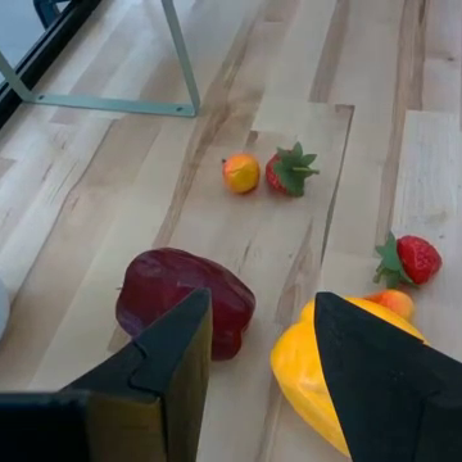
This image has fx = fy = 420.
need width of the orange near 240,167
2.9 centimeters
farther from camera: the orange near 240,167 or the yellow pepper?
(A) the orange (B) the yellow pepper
A
